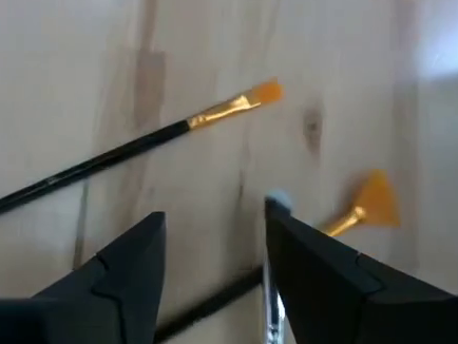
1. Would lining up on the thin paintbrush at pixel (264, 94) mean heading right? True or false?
True.
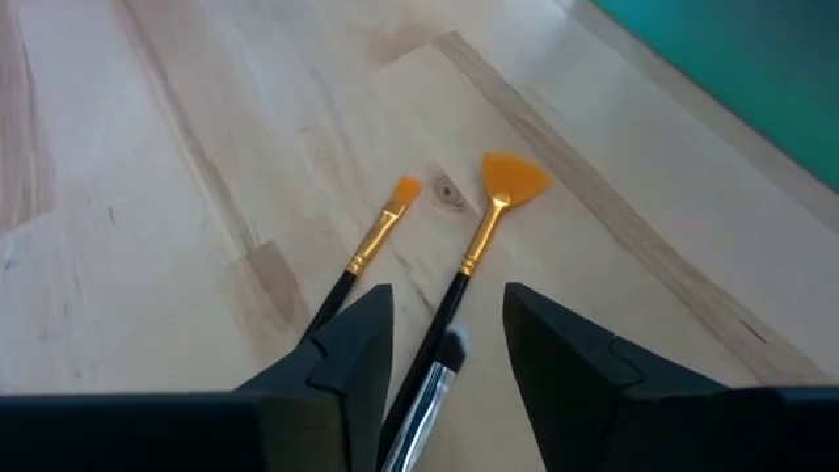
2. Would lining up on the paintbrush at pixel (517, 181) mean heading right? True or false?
True.
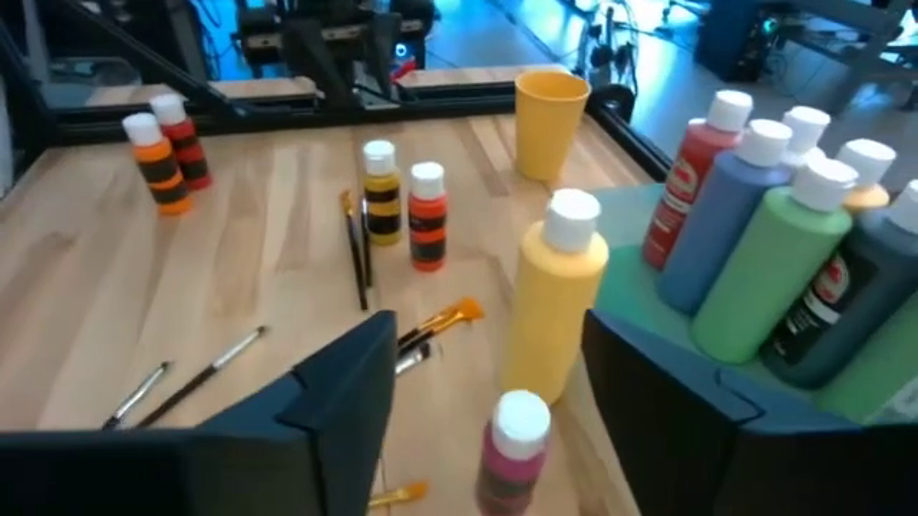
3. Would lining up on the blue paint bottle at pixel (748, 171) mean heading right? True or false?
True.
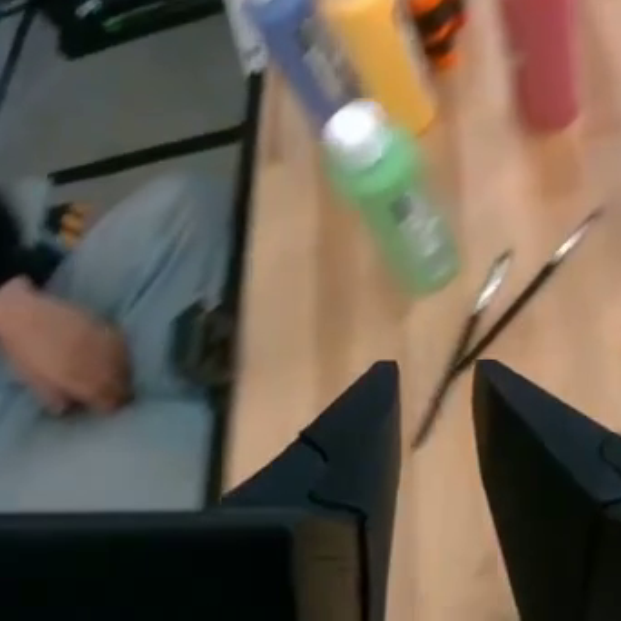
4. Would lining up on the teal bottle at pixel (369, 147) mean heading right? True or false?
False.
